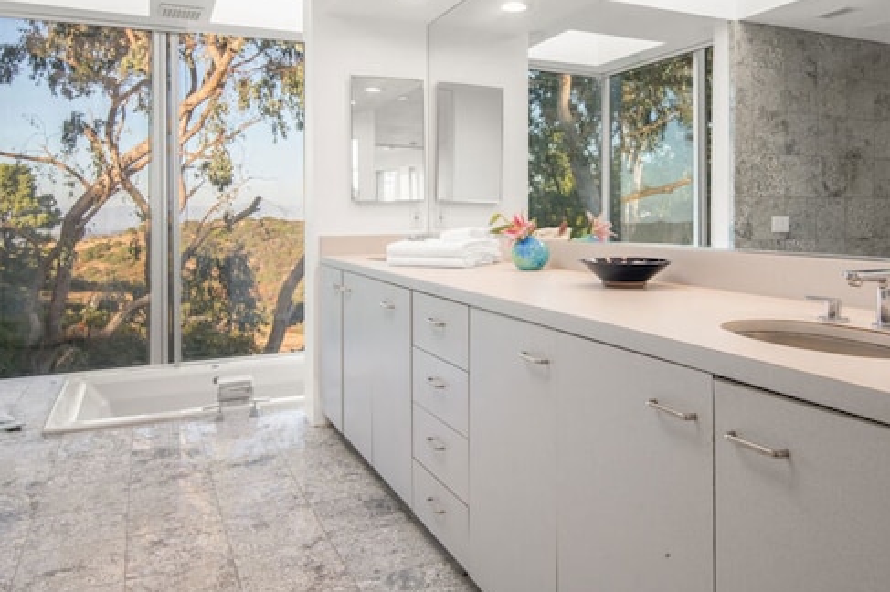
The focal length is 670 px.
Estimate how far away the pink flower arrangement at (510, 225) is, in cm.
263.2
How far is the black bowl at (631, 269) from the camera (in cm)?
194.7
